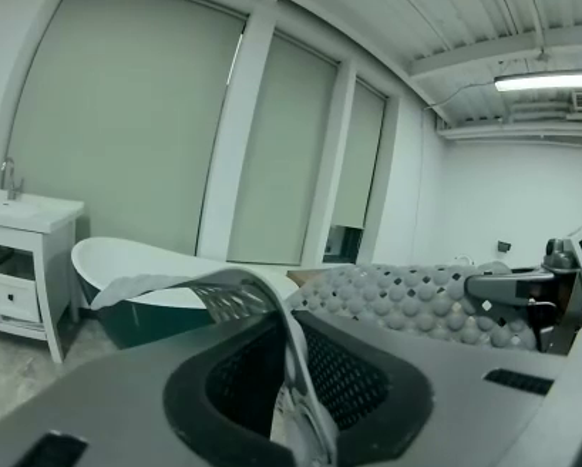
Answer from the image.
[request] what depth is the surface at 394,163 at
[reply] approx. 2.25m
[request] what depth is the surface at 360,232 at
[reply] approx. 2.55m
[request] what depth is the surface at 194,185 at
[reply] approx. 1.47m
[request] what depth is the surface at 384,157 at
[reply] approx. 2.29m
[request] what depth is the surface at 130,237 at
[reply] approx. 1.32m
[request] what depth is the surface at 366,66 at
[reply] approx. 1.74m
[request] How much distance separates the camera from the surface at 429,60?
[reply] approx. 1.60m
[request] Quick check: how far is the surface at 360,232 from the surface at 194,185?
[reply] approx. 1.93m
